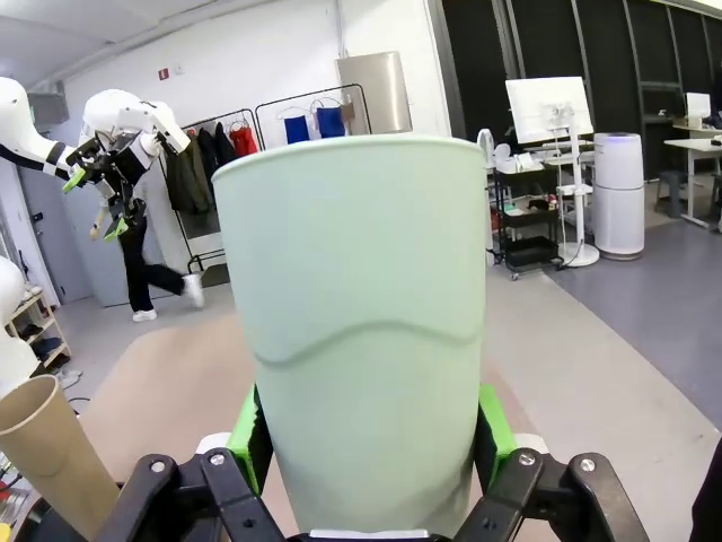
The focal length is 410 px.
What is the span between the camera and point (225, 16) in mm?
3077

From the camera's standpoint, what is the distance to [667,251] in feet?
7.562

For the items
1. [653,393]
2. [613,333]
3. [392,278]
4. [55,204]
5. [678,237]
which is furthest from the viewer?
[55,204]

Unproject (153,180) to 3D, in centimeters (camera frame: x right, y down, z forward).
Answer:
(-165.5, -87.9, 315.2)

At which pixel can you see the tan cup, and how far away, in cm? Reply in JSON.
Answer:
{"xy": [52, 451], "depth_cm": 24.8}

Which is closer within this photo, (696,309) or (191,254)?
(696,309)

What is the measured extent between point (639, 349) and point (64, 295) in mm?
4766

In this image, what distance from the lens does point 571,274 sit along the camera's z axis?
2.413m

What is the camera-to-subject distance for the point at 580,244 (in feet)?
8.271

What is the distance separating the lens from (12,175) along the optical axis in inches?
112.59

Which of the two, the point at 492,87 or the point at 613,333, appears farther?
the point at 492,87

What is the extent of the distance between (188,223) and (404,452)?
3729 mm

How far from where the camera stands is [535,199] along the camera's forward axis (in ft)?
8.436

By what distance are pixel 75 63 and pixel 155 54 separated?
85.5 centimetres

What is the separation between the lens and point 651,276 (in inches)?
82.96

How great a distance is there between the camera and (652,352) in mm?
1527

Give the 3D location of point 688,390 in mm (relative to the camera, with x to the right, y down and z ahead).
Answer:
(1401, 438, 1235)

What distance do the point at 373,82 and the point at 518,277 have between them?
6.861ft
